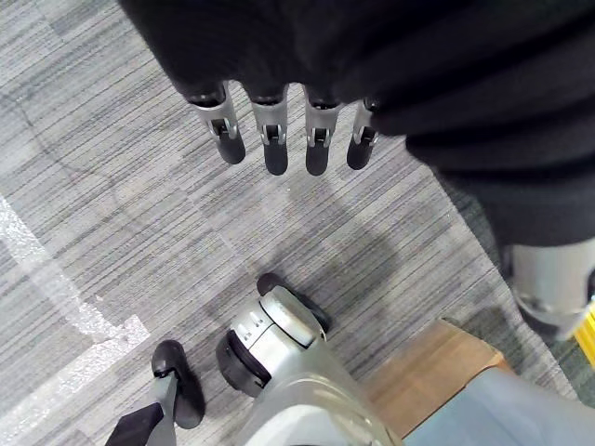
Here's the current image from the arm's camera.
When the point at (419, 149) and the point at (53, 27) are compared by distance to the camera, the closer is the point at (419, 149).
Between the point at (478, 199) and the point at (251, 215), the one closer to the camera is the point at (478, 199).
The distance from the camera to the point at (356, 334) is 62 cm.
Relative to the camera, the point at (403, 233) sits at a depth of 62 cm.
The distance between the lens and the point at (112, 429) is 58 cm.
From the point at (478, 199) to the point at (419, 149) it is 2 cm.
